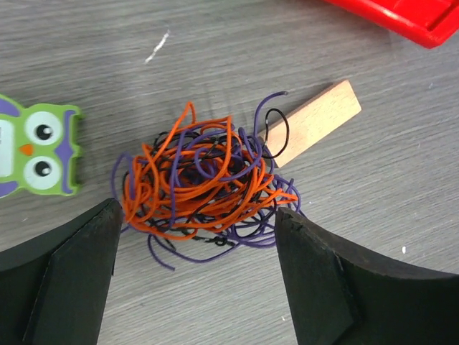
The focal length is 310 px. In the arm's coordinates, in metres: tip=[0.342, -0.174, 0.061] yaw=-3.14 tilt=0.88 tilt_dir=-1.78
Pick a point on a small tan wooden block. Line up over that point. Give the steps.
Small tan wooden block: at (333, 107)
Spot straight below the gripper: (195, 210)
Error right in the image ≈ 0.102 m
Error up in the image ≈ 0.062 m
Image right, in the arm's axes = (cos(yaw), sin(yaw)) = (cos(-3.14), sin(-3.14)) = (-1.000, -0.002)
Image up, in the arm's axes = (-sin(yaw), cos(yaw)) = (0.002, -1.000)
Move = error right * image right + error up * image up = 0.102 * (-1.000, -0.002) + 0.062 * (0.002, -1.000) = (-0.102, -0.062) m
New position = tip + move = (0.342, -0.174) + (-0.102, -0.062) = (0.240, -0.236) m
Length of the move = sqrt((-0.102)^2 + (-0.062)^2) = 0.119 m
Lined up before the move (within 0.02 m)? 0.119 >= 0.02, so no
